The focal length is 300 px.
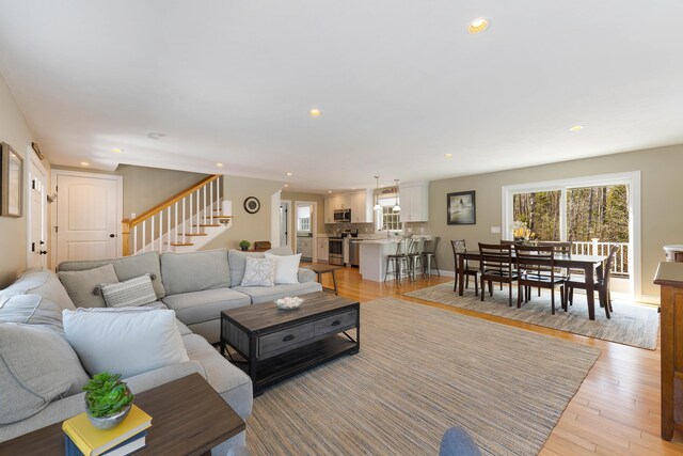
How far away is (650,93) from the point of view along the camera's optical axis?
252 cm

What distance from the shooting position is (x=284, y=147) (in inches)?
167

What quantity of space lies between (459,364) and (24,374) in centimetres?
273

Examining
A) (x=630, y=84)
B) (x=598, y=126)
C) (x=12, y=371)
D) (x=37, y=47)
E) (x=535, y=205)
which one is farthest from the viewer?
(x=535, y=205)

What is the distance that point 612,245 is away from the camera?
200 inches

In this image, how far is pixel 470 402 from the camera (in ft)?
6.80

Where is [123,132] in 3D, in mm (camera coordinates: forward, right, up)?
(3547, -2605, 1134)

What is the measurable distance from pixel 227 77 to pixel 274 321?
1.90 metres

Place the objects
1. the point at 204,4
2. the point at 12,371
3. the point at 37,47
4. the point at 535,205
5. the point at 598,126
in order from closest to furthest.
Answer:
the point at 12,371
the point at 204,4
the point at 37,47
the point at 598,126
the point at 535,205

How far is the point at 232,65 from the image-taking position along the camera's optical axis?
209 centimetres

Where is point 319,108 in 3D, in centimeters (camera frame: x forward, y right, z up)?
(284, -21, 114)

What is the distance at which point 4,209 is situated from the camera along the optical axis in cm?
215

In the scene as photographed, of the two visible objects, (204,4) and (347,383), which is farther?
(347,383)

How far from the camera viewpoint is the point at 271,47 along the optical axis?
1.88 meters

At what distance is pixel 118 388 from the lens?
84 centimetres

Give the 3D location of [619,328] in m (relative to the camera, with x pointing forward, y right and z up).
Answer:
(3.44, 3.22, -1.16)

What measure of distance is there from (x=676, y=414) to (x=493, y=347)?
1307mm

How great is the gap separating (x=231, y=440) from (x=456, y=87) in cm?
274

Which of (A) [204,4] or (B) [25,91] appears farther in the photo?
(B) [25,91]

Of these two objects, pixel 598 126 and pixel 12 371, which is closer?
pixel 12 371

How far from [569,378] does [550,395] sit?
381mm

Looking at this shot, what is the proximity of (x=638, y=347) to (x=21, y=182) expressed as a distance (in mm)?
6073

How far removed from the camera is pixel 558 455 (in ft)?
5.27
